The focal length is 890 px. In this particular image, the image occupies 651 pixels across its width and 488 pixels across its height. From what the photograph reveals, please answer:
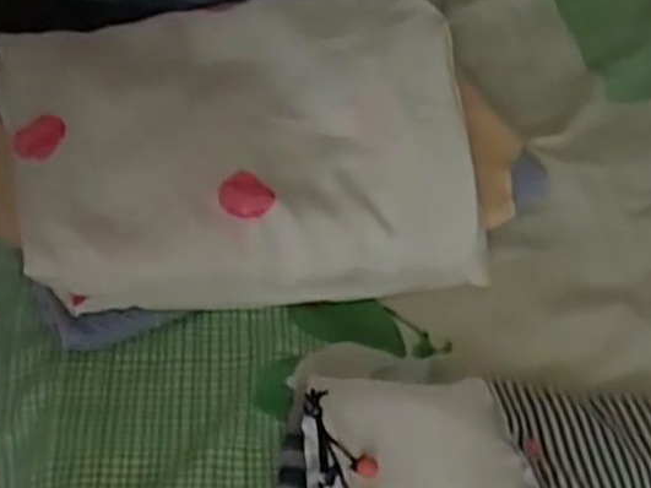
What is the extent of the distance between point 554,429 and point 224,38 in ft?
0.937

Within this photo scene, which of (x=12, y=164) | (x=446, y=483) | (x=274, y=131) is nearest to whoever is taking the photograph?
(x=446, y=483)

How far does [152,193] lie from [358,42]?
0.162m

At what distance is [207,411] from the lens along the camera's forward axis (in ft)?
1.448

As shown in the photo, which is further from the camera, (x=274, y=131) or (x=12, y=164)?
(x=274, y=131)

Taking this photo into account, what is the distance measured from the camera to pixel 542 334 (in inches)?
20.11

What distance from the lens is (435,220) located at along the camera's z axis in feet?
1.559

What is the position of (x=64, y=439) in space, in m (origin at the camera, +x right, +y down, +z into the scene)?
(-0.128, 0.096, 0.429)

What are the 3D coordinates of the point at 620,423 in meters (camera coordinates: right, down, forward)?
(0.152, 0.093, 0.465)

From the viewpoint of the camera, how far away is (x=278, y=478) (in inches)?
16.69

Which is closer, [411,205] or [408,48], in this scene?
[411,205]

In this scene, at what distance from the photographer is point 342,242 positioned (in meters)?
0.475

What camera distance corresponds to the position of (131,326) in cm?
47.2

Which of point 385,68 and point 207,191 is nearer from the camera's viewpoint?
point 207,191

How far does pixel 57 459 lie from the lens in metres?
0.425

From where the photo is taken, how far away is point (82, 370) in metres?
0.448

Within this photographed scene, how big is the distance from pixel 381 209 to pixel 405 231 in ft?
0.057

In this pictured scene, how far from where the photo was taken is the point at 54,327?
461 mm

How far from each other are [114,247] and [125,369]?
0.210 feet

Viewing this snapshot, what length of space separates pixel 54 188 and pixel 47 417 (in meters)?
0.117

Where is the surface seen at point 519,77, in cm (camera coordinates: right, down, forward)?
(13.7, -11.8, 64.3)

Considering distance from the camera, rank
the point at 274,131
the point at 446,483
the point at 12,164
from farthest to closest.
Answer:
the point at 274,131, the point at 12,164, the point at 446,483

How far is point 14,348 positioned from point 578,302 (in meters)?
0.318
